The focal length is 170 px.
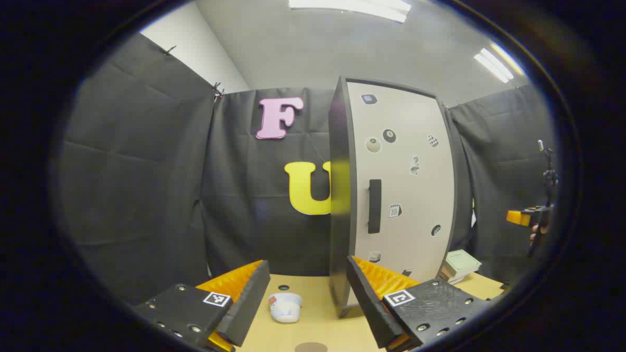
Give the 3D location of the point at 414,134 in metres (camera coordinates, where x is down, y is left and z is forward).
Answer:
(-0.139, -0.303, 0.421)

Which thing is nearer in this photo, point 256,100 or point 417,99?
point 417,99

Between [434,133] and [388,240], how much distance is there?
405 mm

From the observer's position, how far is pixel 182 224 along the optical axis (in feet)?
1.91

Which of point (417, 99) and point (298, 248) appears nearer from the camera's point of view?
point (417, 99)

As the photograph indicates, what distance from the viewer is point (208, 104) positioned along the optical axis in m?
0.88

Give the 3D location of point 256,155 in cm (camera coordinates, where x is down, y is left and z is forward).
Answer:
(-12.7, 31.0, 88.0)

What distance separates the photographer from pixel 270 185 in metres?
0.86

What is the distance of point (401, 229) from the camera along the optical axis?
1.280ft

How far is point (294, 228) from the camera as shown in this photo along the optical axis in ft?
2.72

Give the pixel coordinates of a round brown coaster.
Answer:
(311, 349)

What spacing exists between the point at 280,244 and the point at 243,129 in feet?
2.55

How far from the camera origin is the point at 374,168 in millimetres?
402

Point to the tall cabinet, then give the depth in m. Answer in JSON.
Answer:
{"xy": [402, 175], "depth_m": 0.404}

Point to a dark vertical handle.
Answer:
[374, 206]

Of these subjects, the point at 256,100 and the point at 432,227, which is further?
the point at 256,100

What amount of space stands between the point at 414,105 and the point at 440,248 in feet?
1.80

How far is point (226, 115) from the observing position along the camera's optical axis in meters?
0.91

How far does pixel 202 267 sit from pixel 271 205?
22.85 inches

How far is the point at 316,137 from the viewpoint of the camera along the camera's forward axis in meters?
0.91
